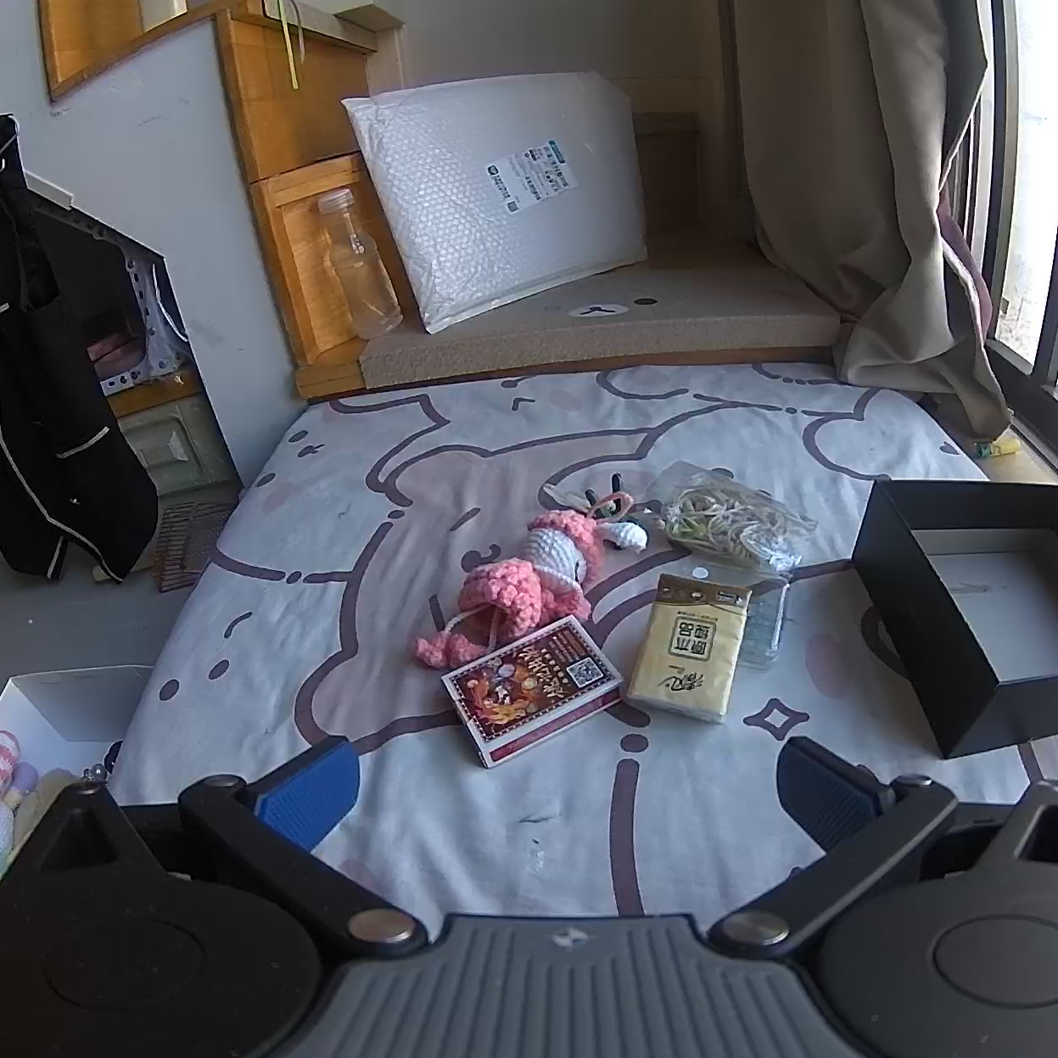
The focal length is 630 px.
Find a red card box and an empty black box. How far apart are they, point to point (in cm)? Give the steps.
Red card box: pixel (532, 691), depth: about 34.4 cm
Empty black box: pixel (1020, 621), depth: about 36.3 cm
Offset across the image: about 34.3 cm
Depth offset = 36.3 - 34.4 = 1.9 cm
Straight-line distance = sqrt(offset across the image^2 + depth offset^2) = sqrt(34.3^2 + 1.9^2) = 34.4 cm
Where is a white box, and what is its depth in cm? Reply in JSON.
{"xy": [61, 697], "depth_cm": 51.5}
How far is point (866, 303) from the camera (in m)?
0.667
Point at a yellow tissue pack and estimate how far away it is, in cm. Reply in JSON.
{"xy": [689, 651], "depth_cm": 33.4}
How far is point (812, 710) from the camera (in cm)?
33.7
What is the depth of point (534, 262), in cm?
72.0
